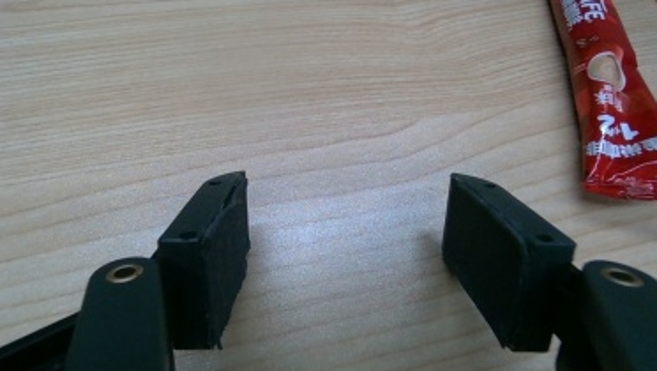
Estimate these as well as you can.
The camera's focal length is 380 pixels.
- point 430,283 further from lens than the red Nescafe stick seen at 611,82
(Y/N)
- N
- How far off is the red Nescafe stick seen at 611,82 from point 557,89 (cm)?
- The direct distance between point 557,89 and the red Nescafe stick seen at 611,82 works out to 1.7 centimetres.
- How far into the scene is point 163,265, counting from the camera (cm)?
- Point 163,265 sits 6.8 centimetres from the camera.
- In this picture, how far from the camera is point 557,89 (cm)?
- The z-distance from the camera to point 557,89 is 14.4 centimetres.
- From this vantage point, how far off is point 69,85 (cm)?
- The camera's distance to point 69,85 comes out to 13.5 centimetres.
